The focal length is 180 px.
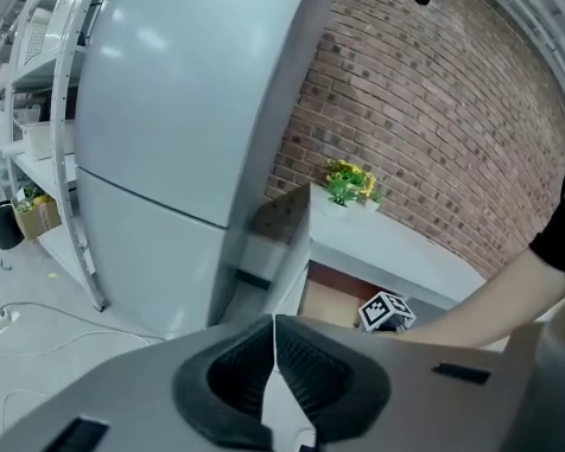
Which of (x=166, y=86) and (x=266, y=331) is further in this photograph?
(x=166, y=86)

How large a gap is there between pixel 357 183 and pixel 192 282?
2.362 feet

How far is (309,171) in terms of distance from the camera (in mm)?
853

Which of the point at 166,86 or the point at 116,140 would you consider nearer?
the point at 166,86

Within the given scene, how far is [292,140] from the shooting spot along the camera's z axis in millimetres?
802

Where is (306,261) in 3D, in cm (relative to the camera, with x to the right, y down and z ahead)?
(5.9, 8.5, 42.2)

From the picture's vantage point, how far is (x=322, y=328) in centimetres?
8.9

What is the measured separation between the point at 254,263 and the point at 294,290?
0.683 m

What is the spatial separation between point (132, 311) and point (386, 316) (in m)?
0.868

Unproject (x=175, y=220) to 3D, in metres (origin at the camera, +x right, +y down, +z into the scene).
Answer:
(-0.223, -0.013, 0.335)

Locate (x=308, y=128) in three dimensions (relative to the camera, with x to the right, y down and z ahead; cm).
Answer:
(12.2, -45.0, 77.2)

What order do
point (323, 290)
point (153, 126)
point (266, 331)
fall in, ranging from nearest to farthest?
point (266, 331)
point (153, 126)
point (323, 290)

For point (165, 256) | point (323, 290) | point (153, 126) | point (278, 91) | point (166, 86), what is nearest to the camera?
point (166, 86)

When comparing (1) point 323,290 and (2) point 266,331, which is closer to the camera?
(2) point 266,331

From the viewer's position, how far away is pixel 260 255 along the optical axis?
1060mm

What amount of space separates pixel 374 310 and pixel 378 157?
726mm

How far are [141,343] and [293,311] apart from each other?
735mm

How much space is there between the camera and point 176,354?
0.187ft

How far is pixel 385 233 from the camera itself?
0.570m

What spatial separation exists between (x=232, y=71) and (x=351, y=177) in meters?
0.637

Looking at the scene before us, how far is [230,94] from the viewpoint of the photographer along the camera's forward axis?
0.235 m

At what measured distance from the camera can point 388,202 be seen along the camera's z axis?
0.862 m

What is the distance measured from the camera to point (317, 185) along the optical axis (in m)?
0.832
